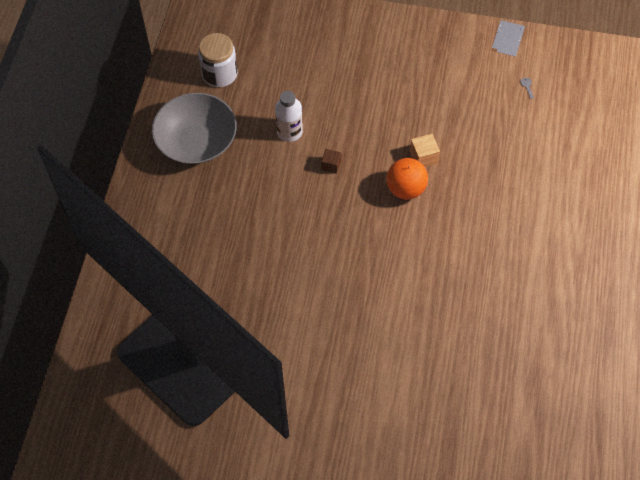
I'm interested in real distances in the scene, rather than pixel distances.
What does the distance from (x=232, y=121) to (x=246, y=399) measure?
2.089 ft

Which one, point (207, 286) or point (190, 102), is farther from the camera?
point (190, 102)

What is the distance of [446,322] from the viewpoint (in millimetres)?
2078

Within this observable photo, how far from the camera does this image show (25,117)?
80.84 inches

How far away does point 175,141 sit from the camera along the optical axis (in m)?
2.27

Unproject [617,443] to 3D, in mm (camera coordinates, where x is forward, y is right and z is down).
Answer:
(1964, 525, 359)

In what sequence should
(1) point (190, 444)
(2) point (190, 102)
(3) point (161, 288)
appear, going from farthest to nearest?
(2) point (190, 102)
(1) point (190, 444)
(3) point (161, 288)

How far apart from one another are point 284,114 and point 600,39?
723mm

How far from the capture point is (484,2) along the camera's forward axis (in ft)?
10.86

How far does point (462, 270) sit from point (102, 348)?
69.4 centimetres

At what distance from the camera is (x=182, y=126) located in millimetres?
2287

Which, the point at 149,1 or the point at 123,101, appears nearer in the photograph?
the point at 123,101

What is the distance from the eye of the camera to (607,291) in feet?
6.91

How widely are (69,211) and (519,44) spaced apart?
3.450 ft

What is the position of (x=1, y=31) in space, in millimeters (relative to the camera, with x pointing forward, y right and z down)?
(3275, -937, -614)

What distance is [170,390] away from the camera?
2.01m

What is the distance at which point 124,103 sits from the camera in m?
2.65
